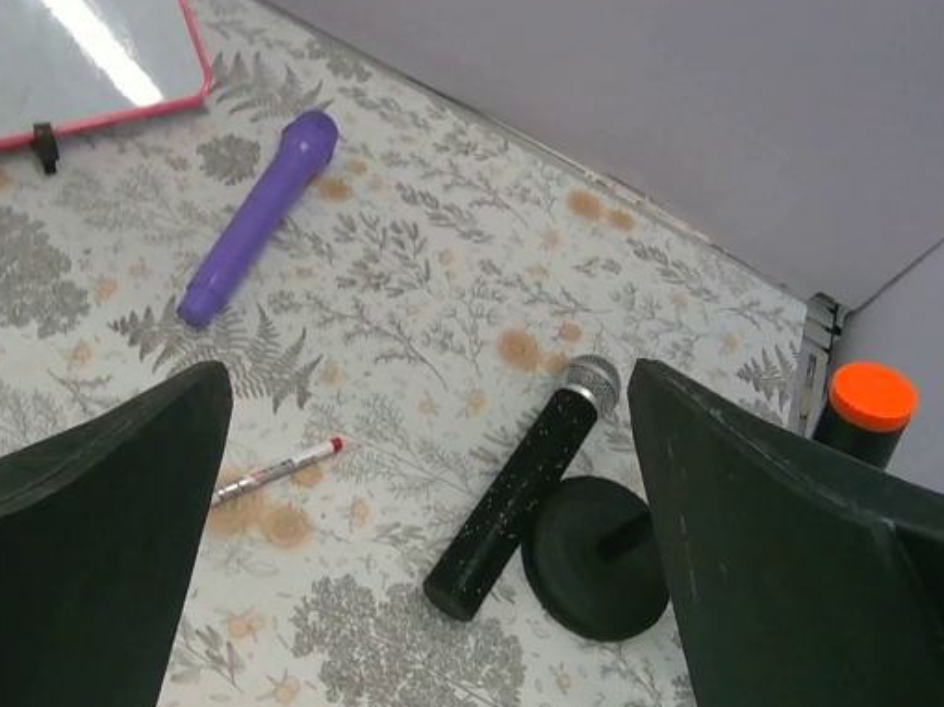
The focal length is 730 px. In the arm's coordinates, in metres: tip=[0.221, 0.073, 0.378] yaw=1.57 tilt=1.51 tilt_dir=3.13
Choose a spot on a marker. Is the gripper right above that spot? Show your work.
Marker: pixel (314, 455)
Going straight down, the gripper lands at: (286, 666)
Offset right in the picture: about 0.002 m
Offset up in the picture: about 0.133 m
Picture right, in the arm's axes = (cos(yaw), sin(yaw)) = (cos(1.57), sin(1.57)) = (0.001, 1.000)
Picture up, in the arm's axes = (-sin(yaw), cos(yaw)) = (-1.000, 0.001)
Move = offset right * picture right + offset up * picture up = 0.002 * (0.001, 1.000) + 0.133 * (-1.000, 0.001) = (-0.133, 0.002) m
New position = tip + move = (0.221, 0.073) + (-0.133, 0.002) = (0.088, 0.075) m
Distance to move = sqrt((-0.133)^2 + 0.002^2) = 0.133 m
Lined up (within 0.02 m)? 0.133 >= 0.02, so no
